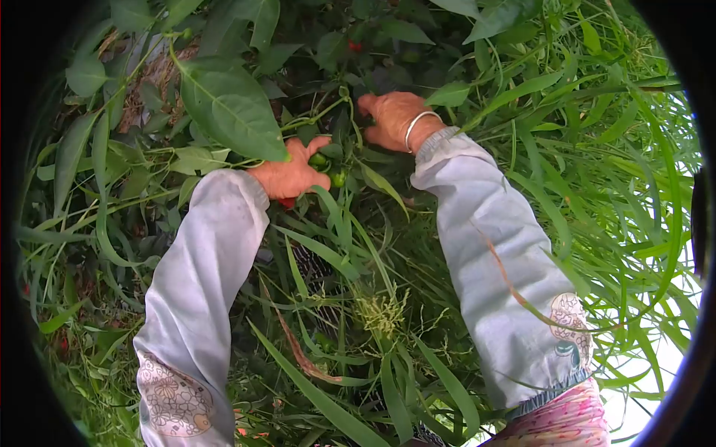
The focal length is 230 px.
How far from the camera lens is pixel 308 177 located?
249 millimetres

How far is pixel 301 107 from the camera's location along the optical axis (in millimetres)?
361

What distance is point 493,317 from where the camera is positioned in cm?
15.1

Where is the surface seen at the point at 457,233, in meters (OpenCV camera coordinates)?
(0.101, 0.010, 0.223)

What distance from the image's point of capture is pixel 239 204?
197 mm

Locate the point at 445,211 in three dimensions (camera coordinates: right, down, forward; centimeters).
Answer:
(8.9, -1.3, 22.7)

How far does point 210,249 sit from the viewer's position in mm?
166

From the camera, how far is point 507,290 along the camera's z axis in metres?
0.153

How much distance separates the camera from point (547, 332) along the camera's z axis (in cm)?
12.3

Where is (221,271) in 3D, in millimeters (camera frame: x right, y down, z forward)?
(-129, 44, 181)

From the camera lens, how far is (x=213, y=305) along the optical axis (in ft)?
0.523

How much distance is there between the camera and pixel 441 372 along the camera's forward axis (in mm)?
124

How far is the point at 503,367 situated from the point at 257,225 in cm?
24.5
